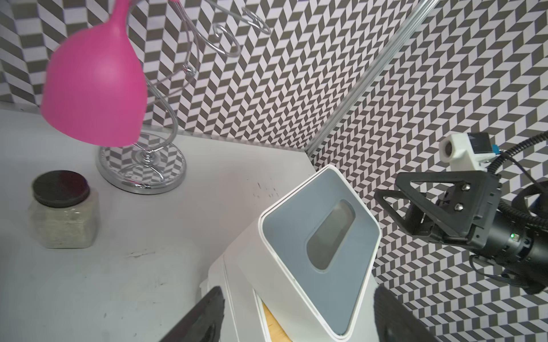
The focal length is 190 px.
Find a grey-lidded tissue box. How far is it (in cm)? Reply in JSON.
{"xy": [320, 237], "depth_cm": 21.8}
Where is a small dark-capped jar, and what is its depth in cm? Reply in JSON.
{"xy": [64, 210], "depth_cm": 22.6}
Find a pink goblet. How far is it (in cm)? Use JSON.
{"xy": [94, 88], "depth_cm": 19.0}
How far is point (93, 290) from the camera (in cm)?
27.2
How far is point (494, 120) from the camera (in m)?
0.48
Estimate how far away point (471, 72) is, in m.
0.50
